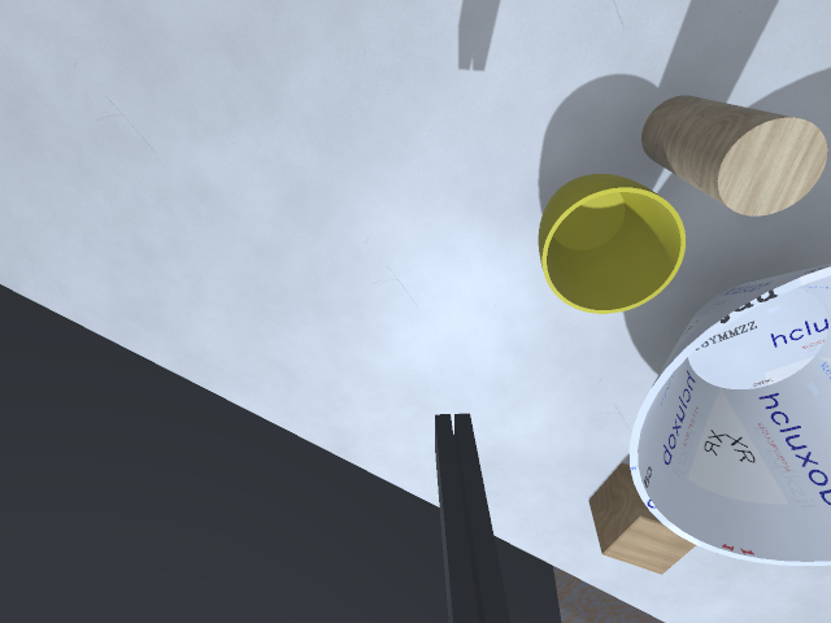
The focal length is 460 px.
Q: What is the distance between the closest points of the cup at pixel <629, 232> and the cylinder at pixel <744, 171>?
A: 1.0 cm.
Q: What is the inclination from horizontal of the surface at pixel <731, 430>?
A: 57°.
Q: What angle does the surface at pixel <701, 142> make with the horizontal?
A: 90°.
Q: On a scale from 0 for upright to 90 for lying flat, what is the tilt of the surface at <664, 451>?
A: 32°.
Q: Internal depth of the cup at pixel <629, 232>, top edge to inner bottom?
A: 5.1 cm.
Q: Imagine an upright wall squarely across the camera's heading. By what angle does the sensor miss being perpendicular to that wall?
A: 30°.
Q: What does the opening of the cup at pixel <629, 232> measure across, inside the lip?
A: 5.2 cm.
